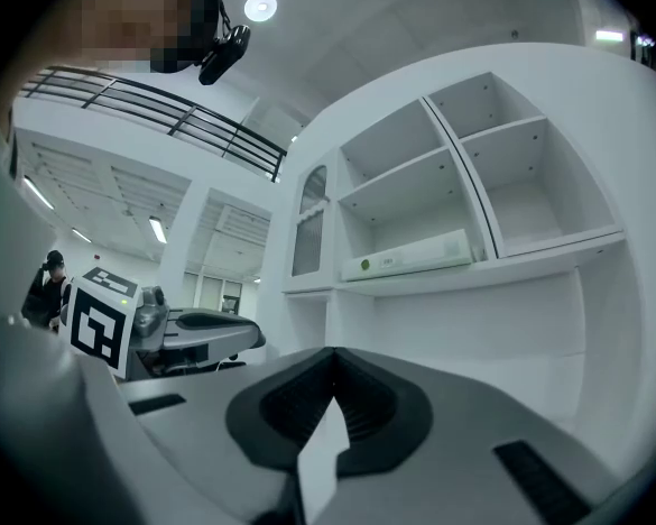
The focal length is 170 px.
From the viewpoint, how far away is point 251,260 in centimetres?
385.2

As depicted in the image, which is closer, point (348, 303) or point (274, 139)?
point (348, 303)

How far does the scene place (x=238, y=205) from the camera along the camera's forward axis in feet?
6.050

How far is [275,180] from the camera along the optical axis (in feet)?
7.357

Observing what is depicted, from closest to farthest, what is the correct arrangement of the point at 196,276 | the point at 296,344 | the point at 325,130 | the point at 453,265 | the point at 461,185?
the point at 453,265
the point at 461,185
the point at 296,344
the point at 325,130
the point at 196,276

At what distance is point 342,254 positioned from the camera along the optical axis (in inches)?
21.61

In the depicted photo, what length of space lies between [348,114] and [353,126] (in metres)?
0.319

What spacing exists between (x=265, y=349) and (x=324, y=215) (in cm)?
107.8

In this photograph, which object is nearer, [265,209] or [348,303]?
[348,303]

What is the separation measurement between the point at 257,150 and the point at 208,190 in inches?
47.55

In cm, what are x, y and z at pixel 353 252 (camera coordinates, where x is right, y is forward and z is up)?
(9.1, 59.2, 3.4)

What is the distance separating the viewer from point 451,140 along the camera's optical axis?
1.051 ft

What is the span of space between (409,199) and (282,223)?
1342 millimetres

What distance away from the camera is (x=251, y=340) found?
16.7cm

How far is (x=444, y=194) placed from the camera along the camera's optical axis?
0.482 metres

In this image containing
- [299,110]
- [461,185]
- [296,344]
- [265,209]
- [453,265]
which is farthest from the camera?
[299,110]

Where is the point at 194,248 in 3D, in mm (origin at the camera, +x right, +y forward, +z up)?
(-3069, 3330, 312)

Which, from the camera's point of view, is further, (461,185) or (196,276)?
(196,276)

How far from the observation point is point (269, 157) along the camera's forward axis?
7.638 ft

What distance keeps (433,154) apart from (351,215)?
13.73 inches

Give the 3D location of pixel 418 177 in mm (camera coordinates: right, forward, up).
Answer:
(272, 440, 255)

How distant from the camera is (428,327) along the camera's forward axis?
48.3cm

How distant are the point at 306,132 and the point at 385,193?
2.187 m
